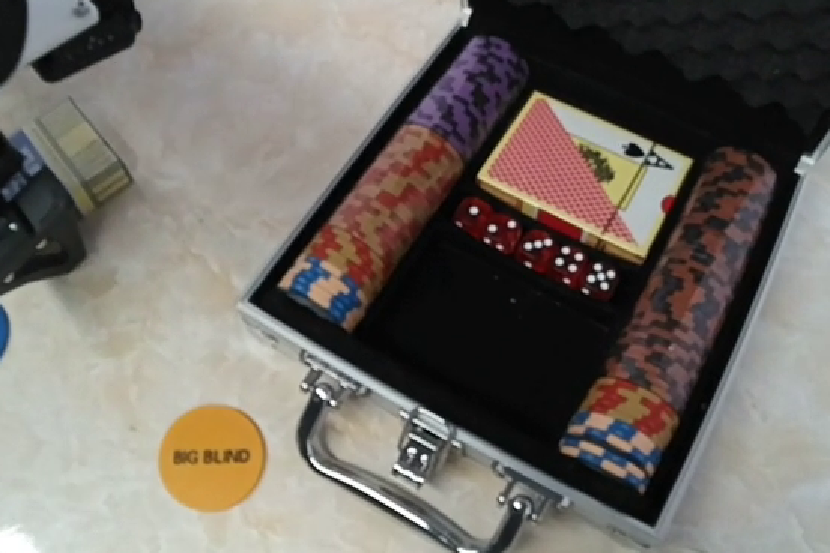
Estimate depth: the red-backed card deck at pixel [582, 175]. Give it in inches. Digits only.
14.6
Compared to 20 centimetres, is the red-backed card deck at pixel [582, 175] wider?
no
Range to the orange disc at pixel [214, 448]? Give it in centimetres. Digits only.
33.3
